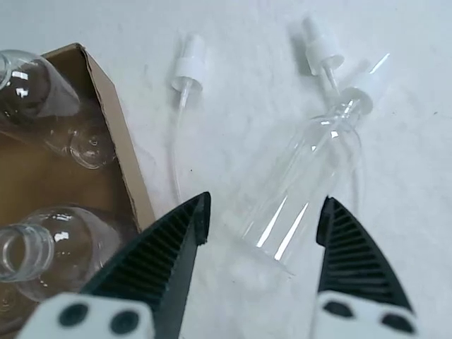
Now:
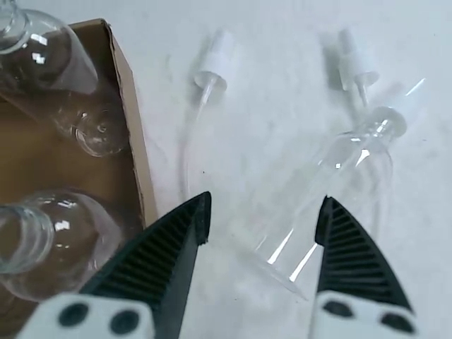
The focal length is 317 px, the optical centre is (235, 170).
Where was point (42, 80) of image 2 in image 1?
[28, 111]
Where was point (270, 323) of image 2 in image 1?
[266, 299]
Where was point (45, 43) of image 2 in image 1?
[26, 78]
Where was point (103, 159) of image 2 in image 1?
[98, 171]
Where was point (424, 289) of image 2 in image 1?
[404, 251]
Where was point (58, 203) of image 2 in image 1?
[57, 217]
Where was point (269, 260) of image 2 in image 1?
[257, 244]
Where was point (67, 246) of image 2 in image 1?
[68, 253]
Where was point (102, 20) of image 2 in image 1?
[77, 44]
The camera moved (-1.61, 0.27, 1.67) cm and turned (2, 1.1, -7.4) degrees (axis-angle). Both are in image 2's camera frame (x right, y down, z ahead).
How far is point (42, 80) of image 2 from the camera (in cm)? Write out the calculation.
Same point in image 1: (28, 111)
Lens distortion: small
Without the rotation = (28, 111) rotated by (-2, -1.1, 7.4) degrees = (30, 95)
Parallax in y = 95 − 80 = 15 px
Pixels from centre = 95 − 170 = -75 px
Depth = (focal length × move down − pixels from centre × move ahead) ÷ parallax = (317 × 0.27 − (-75) × 1.67) ÷ 15 = (85.59 − (-125.25)) ÷ 15 = 210.84 ÷ 15 = 14.1 cm
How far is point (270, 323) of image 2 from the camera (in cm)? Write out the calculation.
Same point in image 1: (266, 299)
Lens distortion: small
Without the rotation = (266, 299) rotated by (-2, -1.1, 7.4) degrees = (242, 314)
Parallax in x = 242 − 270 = -28 px
Pixels from centre = 242 − 235 = 7 px
Depth = (focal length × move right − pixels from centre × move ahead) ÷ parallax = (317 × (-1.61) − 7 × 1.67) ÷ (-28) = (-510.37 − 11.69) ÷ (-28) = -522.06 ÷ (-28) = 18.6 cm
